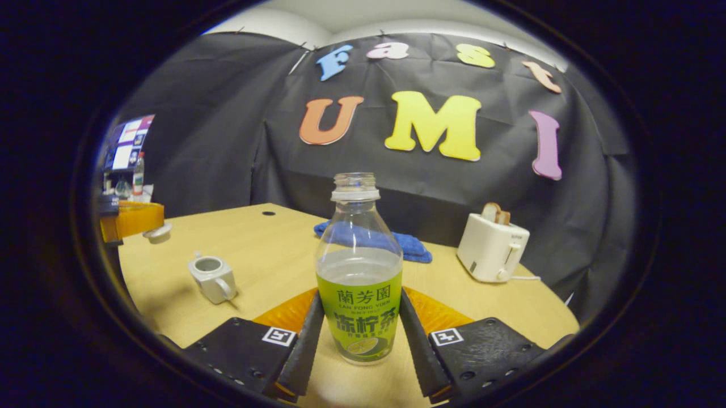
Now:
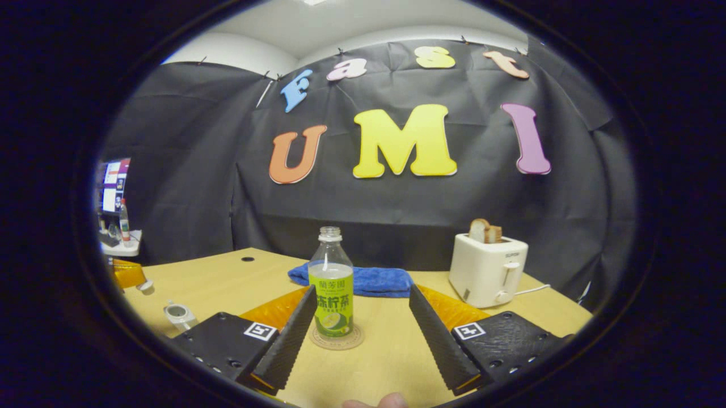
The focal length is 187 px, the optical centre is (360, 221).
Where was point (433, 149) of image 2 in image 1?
[462, 135]
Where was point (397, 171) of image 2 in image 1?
[426, 148]
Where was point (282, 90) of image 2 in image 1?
[319, 61]
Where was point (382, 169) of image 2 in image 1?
[413, 144]
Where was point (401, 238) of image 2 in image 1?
[420, 209]
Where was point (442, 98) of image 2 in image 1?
[477, 93]
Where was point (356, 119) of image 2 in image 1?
[394, 96]
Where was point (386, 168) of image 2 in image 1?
[417, 144]
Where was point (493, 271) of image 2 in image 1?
[499, 248]
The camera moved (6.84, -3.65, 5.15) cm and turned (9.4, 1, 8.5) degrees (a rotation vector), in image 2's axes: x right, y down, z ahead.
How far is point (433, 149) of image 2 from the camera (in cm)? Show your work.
Match in image 1: (462, 135)
Lens distortion: too large to triangulate
Depth ≈ 56.7 cm
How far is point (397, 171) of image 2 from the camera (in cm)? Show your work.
Match in image 1: (426, 148)
Lens distortion: too large to triangulate
Depth ≈ 62.1 cm
